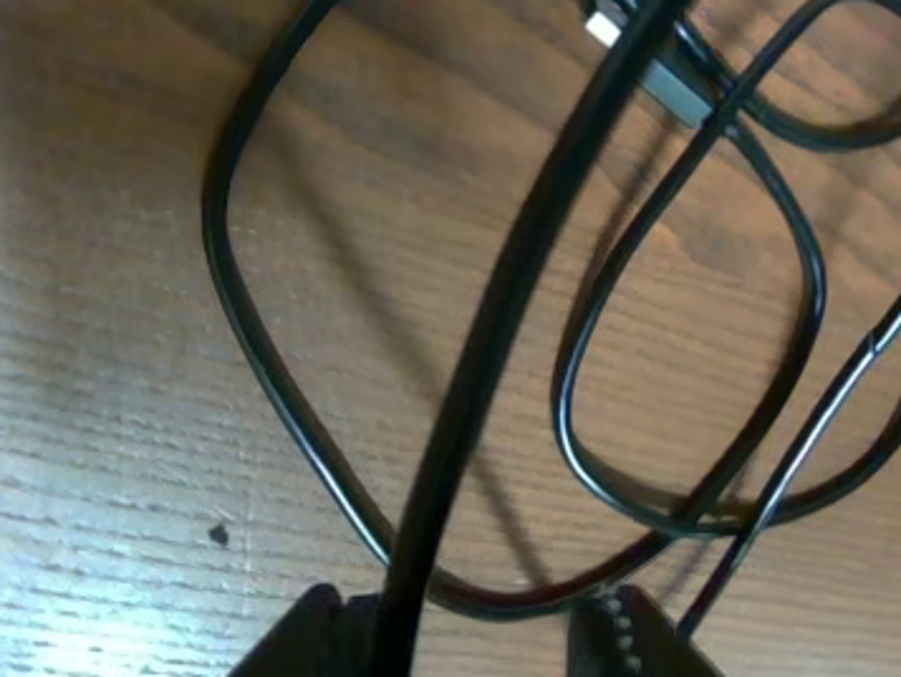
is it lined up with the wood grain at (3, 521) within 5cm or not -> no
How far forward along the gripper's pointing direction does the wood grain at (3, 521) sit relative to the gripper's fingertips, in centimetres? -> Approximately 4.3cm.
